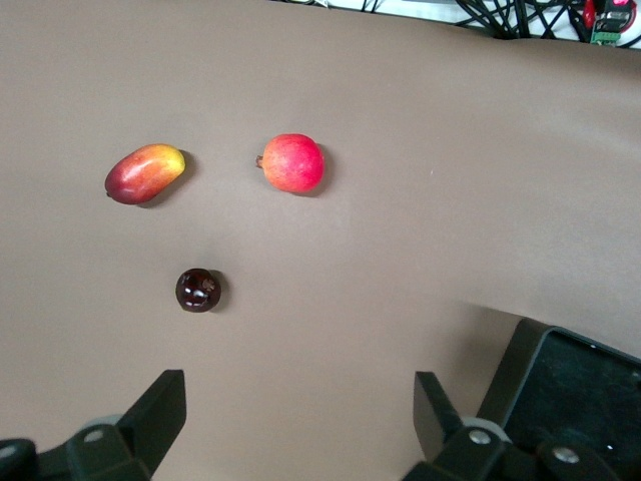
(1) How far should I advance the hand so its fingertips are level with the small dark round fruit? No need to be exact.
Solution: 35 centimetres ahead.
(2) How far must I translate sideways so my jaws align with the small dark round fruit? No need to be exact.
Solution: Approximately 16 centimetres to the left.
